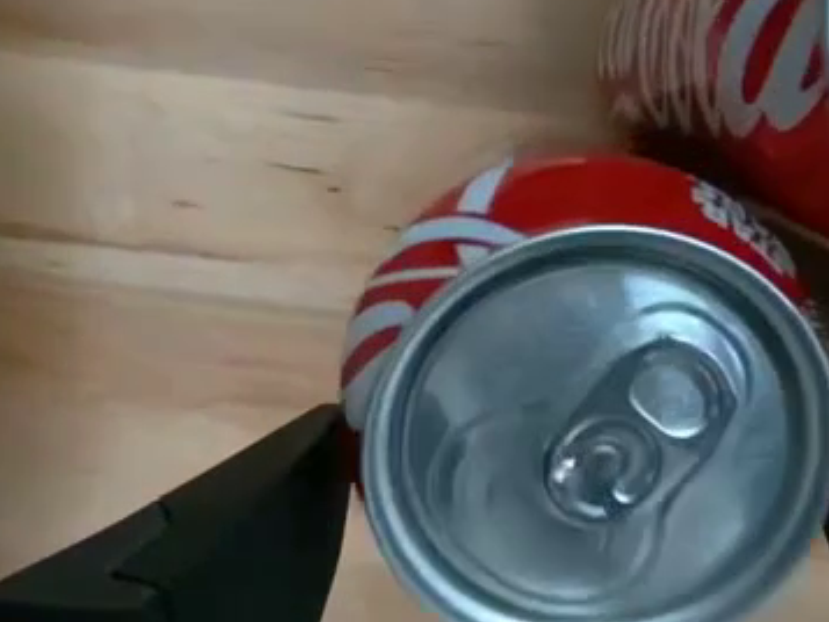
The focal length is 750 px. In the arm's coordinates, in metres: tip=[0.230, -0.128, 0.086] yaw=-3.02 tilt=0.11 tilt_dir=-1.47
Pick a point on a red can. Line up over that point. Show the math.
Red can: pixel (588, 435)
Going straight down, the gripper lands at: (600, 433)
Gap right in the picture ≈ -0.004 m
Gap up in the picture ≈ 0.010 m
Picture right, in the arm's axes = (cos(yaw), sin(yaw)) = (cos(-3.02), sin(-3.02)) = (-0.993, -0.121)
Picture up, in the arm's axes = (-sin(yaw), cos(yaw)) = (0.121, -0.993)
Move = gap right · picture right + gap up · picture up = -0.004 · (-0.993, -0.121) + 0.010 · (0.121, -0.993) = (0.005, -0.009) m
Target = tip + move = (0.230, -0.128) + (0.005, -0.009) = (0.235, -0.137) m
Distance to move = √(0.005² + (-0.009)²) = 0.010 m
Lined up before the move (within 0.02 m)? 0.010 < 0.02, so yes
